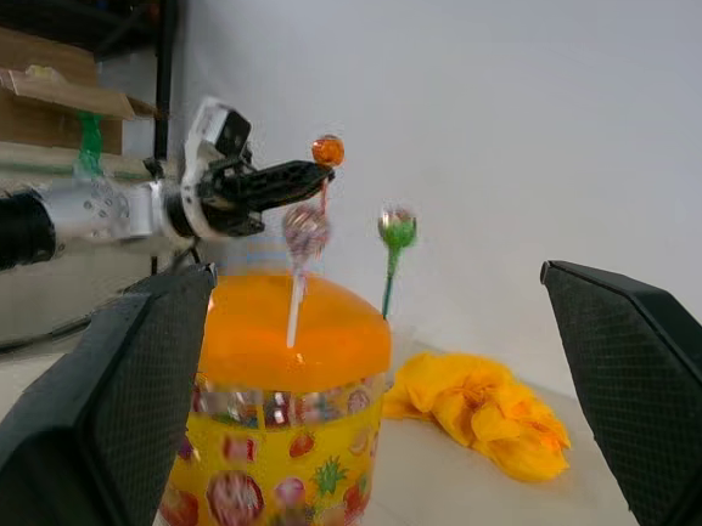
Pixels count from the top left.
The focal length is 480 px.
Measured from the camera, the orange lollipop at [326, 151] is 11.0 inches away.
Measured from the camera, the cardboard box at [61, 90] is 35.8 inches away.
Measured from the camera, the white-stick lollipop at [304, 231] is 9.6 inches away.
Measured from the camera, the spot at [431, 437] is 21.4 inches away.
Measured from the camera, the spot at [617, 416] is 3.0 inches away.
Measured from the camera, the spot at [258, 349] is 10.0 inches away.
